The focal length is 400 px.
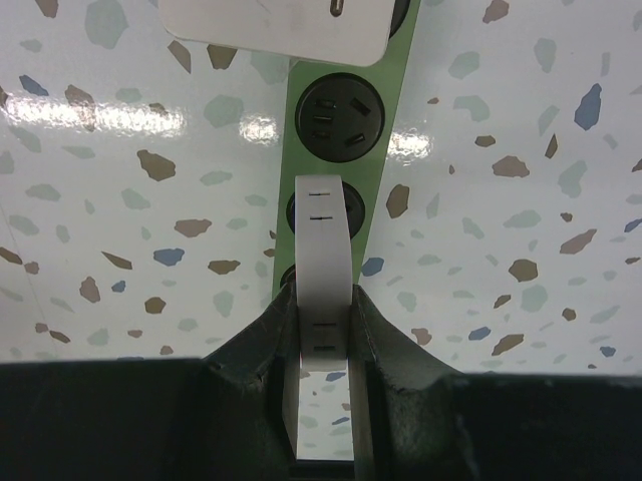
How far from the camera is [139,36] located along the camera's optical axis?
0.168 meters

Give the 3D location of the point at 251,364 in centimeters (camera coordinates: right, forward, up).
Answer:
(-1.5, 7.7, -2.3)

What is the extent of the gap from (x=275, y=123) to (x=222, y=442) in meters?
0.178

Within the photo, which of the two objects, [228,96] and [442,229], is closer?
[228,96]

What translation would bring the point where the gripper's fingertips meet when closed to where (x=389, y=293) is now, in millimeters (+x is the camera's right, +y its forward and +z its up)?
(40, 104, -12)

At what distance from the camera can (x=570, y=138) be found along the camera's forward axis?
0.201 meters

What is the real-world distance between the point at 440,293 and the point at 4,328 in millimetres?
288

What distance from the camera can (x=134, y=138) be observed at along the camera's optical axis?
193mm

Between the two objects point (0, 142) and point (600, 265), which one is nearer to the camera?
point (0, 142)

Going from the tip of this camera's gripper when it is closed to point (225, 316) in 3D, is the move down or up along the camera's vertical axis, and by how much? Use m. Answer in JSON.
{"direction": "down", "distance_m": 0.028}

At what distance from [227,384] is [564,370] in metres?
0.341

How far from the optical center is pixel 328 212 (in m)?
0.128

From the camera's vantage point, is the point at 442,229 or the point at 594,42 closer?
the point at 594,42

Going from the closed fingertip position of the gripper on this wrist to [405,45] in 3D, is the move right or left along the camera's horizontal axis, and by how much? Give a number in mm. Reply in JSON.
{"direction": "right", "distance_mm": 30}

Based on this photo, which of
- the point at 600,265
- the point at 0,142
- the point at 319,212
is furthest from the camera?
the point at 600,265

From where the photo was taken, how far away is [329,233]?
12.3 centimetres

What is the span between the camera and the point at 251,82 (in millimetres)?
181

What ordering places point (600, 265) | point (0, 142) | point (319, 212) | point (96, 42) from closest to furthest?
point (319, 212), point (96, 42), point (0, 142), point (600, 265)

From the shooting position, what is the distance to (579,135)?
20.0 centimetres

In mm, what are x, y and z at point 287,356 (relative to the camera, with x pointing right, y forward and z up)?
(-9, 82, -23)

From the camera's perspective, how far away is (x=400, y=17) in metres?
0.142

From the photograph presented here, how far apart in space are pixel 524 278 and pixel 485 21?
154 millimetres

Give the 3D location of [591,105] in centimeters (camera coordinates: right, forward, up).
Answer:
(12.9, 19.1, 6.9)

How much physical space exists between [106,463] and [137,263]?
0.738 ft

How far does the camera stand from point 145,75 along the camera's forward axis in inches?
6.97

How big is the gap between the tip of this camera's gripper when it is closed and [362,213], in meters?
0.053

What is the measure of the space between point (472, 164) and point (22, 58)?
0.217 metres
